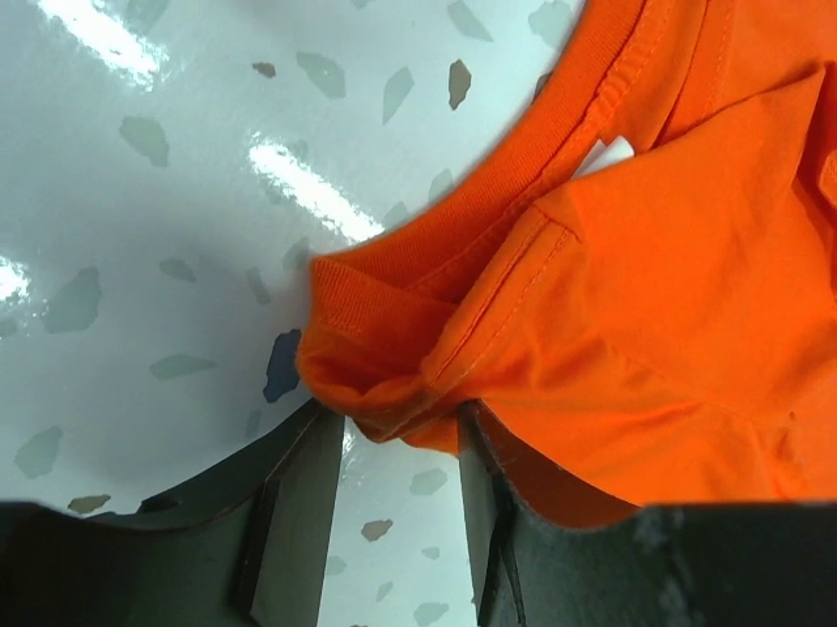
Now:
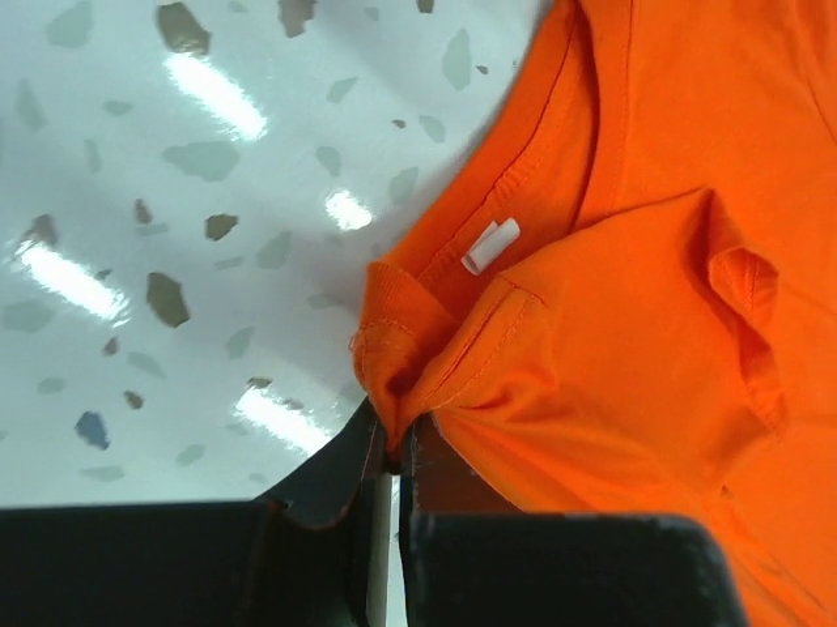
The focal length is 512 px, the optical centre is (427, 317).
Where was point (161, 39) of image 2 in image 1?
out of view
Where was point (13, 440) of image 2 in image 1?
out of view
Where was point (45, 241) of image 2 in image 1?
out of view
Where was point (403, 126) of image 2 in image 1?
[272, 72]
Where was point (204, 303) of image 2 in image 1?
out of view
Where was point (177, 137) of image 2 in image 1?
out of view
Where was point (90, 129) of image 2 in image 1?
out of view
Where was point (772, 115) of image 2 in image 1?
[791, 33]
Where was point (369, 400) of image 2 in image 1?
on the gripper
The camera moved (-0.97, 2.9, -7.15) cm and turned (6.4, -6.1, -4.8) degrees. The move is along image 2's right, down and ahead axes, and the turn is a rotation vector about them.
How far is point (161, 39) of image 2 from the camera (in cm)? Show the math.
In image 1: out of view, so can't triangulate
Estimated depth ≈ 16.7 cm
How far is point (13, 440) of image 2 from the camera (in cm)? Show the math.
In image 1: out of view, so can't triangulate
Estimated depth ≈ 17.8 cm
